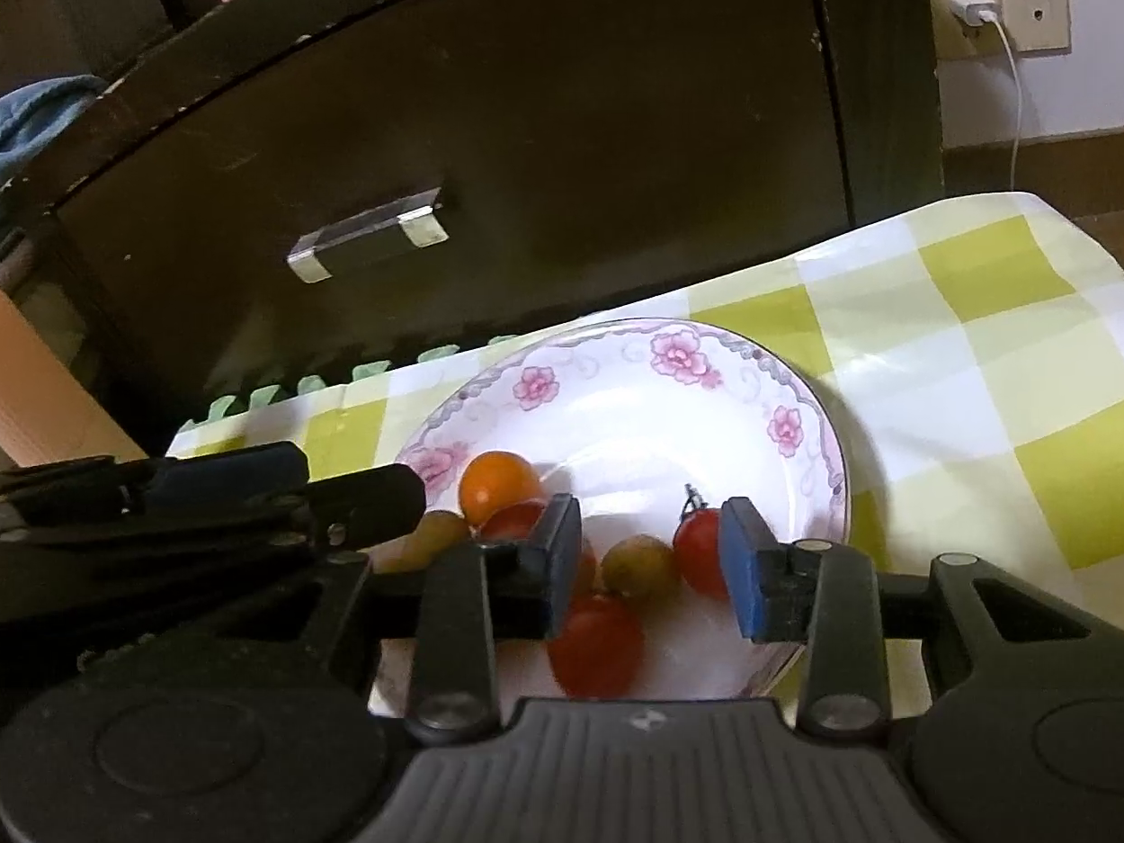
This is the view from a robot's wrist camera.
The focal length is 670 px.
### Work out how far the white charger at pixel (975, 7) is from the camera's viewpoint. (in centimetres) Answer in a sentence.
Seen from the camera, the white charger at pixel (975, 7) lies at a depth of 53.2 cm.

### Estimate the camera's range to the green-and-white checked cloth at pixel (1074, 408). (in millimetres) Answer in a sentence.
From the lens, the green-and-white checked cloth at pixel (1074, 408) is about 213 mm away.

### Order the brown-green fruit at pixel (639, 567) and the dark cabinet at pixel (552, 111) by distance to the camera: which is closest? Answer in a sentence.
Of the two, the brown-green fruit at pixel (639, 567) and the dark cabinet at pixel (552, 111), the one nearest the camera is the brown-green fruit.

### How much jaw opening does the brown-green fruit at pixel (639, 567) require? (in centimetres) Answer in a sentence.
The real width of the brown-green fruit at pixel (639, 567) is roughly 2.5 cm.

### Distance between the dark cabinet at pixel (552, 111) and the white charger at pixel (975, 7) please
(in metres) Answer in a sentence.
A straight line from the dark cabinet at pixel (552, 111) to the white charger at pixel (975, 7) would be 0.503 m long.

